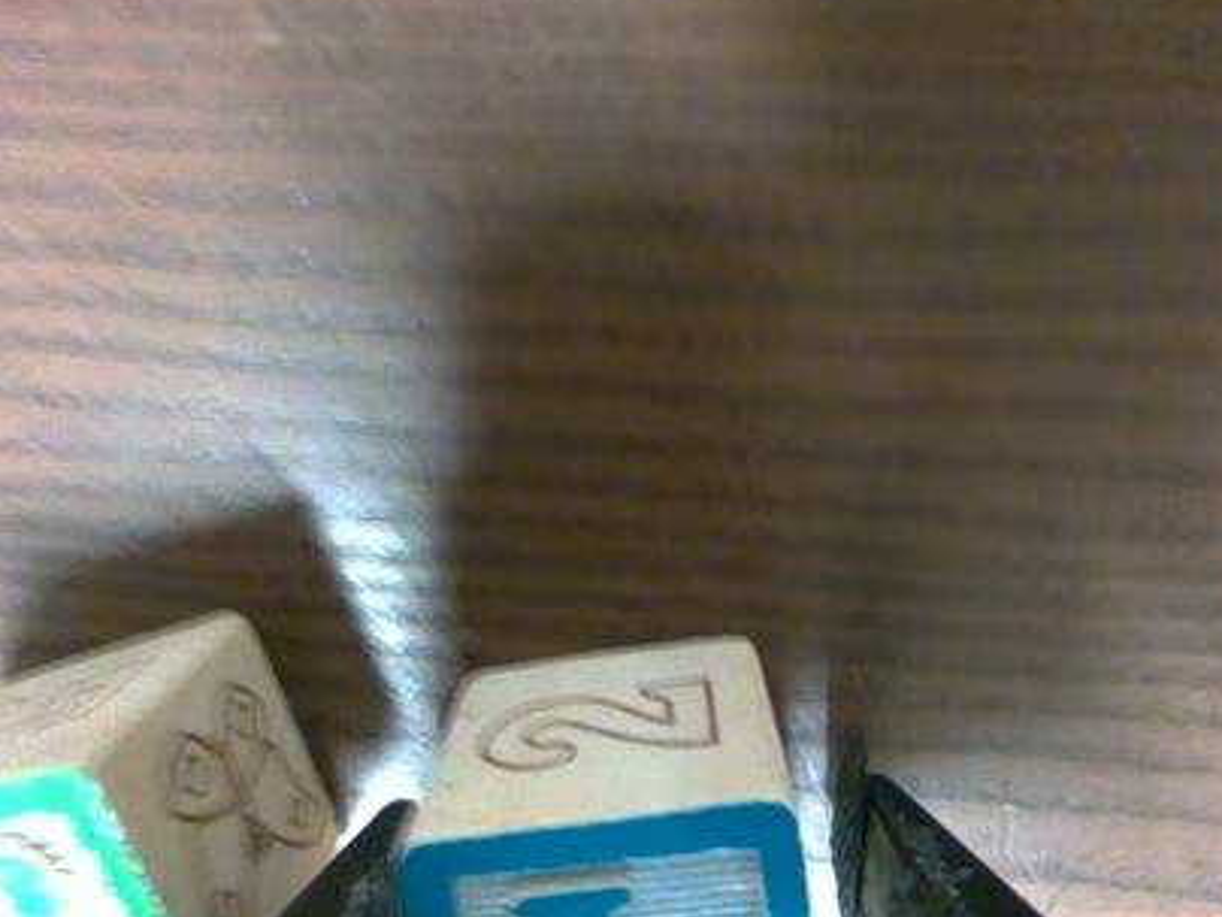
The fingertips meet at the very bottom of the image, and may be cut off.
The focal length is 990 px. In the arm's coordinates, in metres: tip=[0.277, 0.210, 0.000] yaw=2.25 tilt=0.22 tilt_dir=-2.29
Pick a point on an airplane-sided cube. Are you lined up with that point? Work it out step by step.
Airplane-sided cube: at (603, 873)
Going straight down, the gripper lands at: (614, 880)
Gap right in the image ≈ 0.000 m
Gap up in the image ≈ 0.013 m
Image right, in the arm's axes = (cos(yaw), sin(yaw)) = (cos(2.25), sin(2.25)) = (-0.628, 0.778)
Image up, in the arm's axes = (-sin(yaw), cos(yaw)) = (-0.778, -0.628)
Move = gap right × image right + gap up × image up = 0.000 × (-0.628, 0.778) + 0.013 × (-0.778, -0.628) = (-0.010, -0.008) m
Goal = tip + move = (0.277, 0.210) + (-0.010, -0.008) = (0.267, 0.202) m
Length of the move = √((-0.010)² + (-0.008)²) = 0.013 m
Lined up (within 0.02 m)? 0.013 < 0.02, so yes
